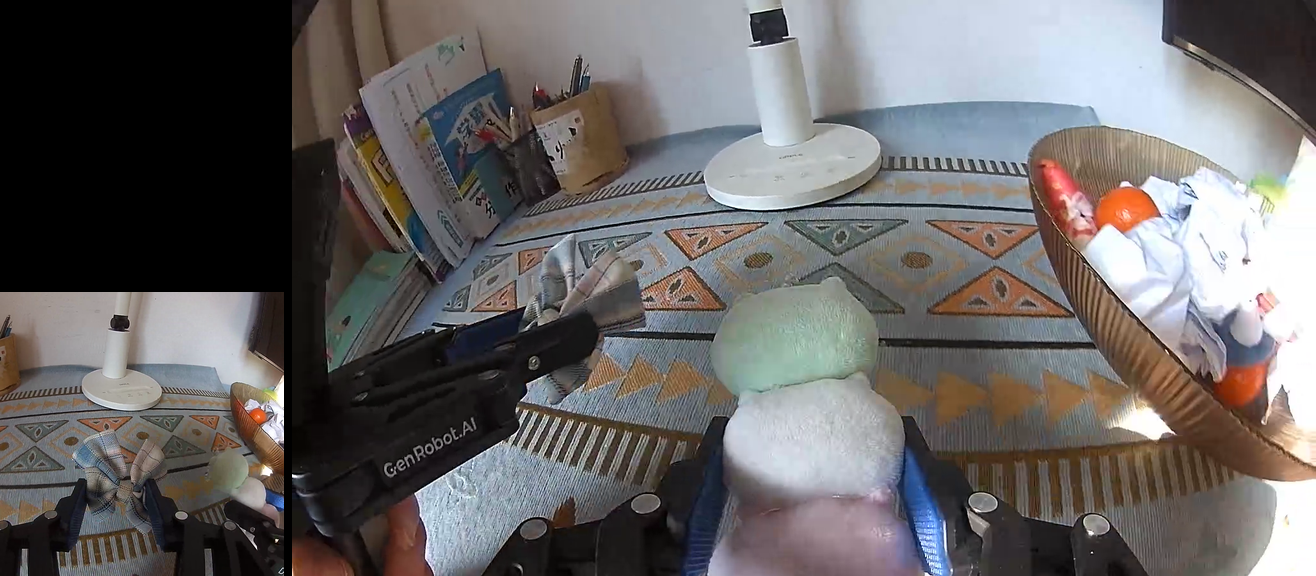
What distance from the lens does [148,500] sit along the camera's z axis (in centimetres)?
10.3

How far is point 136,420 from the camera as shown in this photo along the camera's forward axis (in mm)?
262

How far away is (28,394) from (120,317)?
226mm

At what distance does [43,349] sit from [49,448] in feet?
0.843

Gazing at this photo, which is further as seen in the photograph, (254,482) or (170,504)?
(254,482)

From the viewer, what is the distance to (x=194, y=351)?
418 mm

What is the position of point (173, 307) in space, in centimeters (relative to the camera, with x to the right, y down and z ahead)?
(9.1, -30.2, 31.6)

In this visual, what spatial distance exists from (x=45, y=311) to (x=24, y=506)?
359 millimetres

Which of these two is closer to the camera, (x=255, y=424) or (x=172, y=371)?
(x=255, y=424)

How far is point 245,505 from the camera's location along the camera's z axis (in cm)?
11.9

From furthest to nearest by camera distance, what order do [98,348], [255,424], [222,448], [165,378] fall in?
[165,378], [98,348], [222,448], [255,424]

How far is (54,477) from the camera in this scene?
6.30 inches

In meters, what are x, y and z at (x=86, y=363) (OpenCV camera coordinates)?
(-0.125, -0.169, 0.356)

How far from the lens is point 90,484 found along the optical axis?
10.7cm

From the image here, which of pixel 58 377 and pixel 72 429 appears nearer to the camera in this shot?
pixel 72 429

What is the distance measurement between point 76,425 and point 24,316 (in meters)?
0.280

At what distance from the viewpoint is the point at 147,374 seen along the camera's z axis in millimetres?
394

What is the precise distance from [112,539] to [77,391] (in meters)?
0.261

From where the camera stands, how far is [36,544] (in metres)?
0.047

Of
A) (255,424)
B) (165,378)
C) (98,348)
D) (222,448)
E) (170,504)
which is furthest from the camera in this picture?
(165,378)

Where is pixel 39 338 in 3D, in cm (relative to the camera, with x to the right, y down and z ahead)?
(-21.2, -21.5, 27.2)

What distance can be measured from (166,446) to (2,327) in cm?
35.7

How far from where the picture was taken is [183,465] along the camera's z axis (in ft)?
0.700
